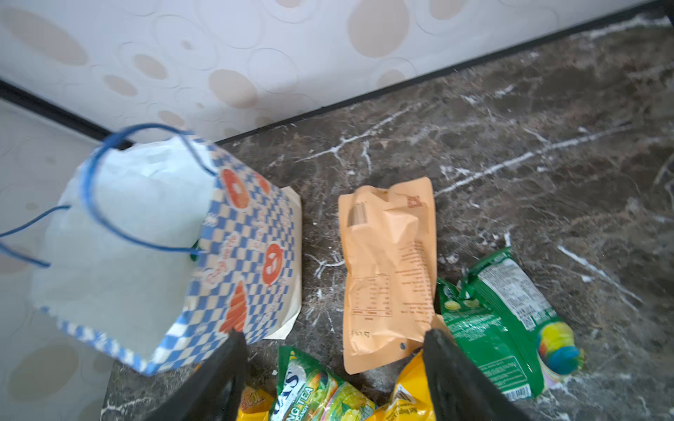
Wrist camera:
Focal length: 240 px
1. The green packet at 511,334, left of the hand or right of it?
Right
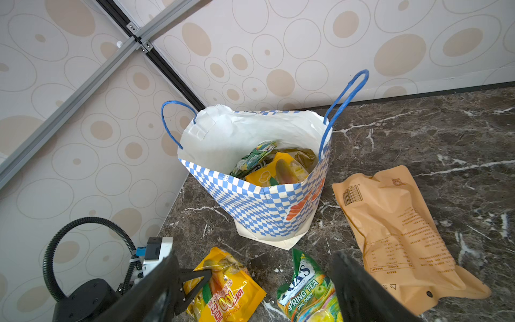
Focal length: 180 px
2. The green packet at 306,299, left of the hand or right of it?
Right
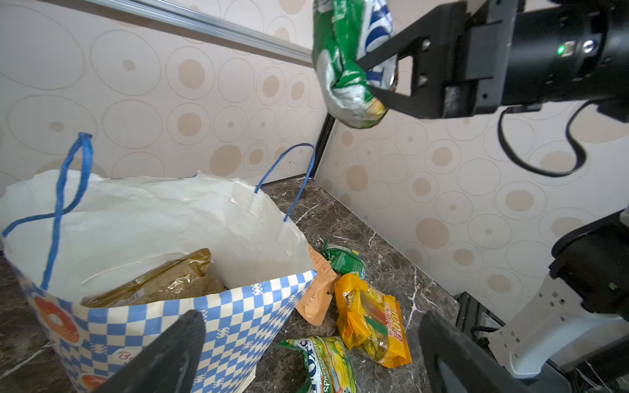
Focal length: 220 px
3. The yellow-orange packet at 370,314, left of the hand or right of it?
Right
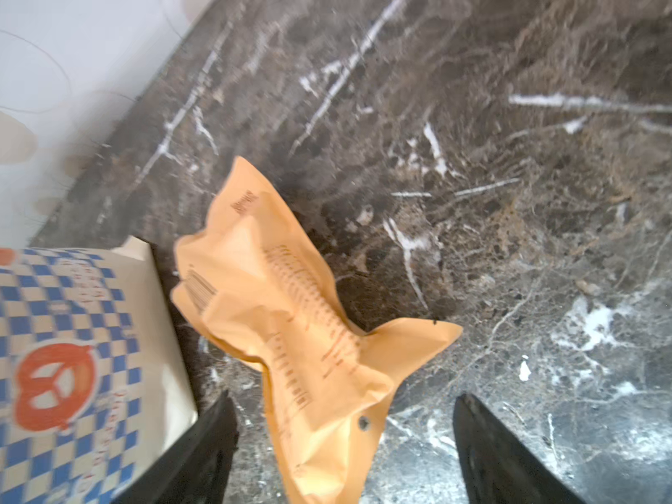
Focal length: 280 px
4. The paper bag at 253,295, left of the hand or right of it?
Left
